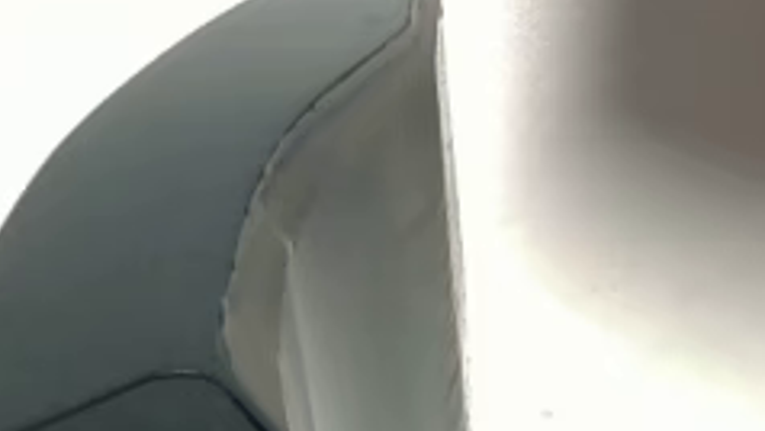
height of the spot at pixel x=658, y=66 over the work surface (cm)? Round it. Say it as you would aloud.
zero centimetres
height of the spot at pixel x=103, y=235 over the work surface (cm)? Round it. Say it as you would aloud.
eleven centimetres
